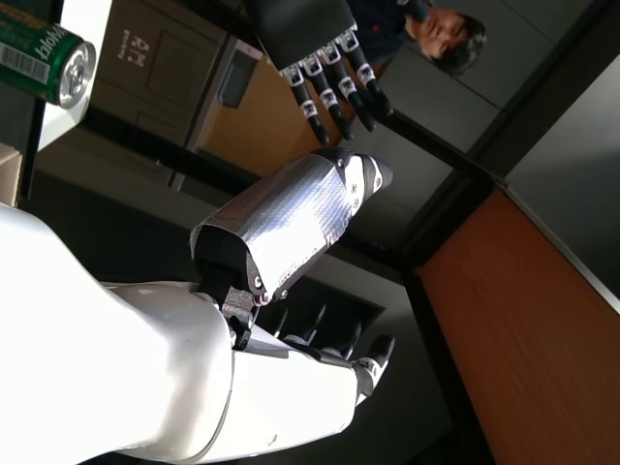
- What's the distance to the spot at pixel <496, 400> from the camera position?
- 0.61 meters
- What's the distance to the spot at pixel <430, 203> from the camera position?
- 2.70 meters
- What's the distance to the spot at pixel <401, 166> from the camera position?
- 2.53 meters
